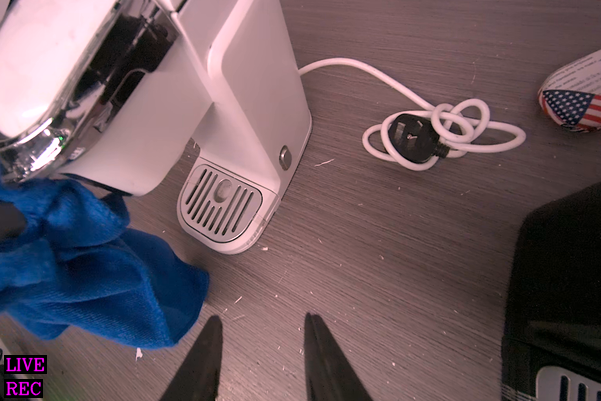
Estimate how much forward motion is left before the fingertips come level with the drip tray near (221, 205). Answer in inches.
The drip tray near (221, 205): 7.7 inches.

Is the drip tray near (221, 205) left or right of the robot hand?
Hmm, left.

